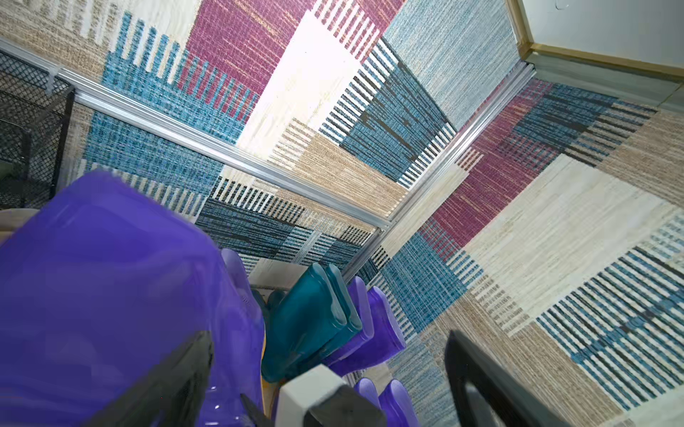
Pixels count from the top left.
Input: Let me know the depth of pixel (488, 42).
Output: 55.6 cm
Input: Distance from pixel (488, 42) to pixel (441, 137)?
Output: 22.8 cm
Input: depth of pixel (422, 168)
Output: 75.5 cm
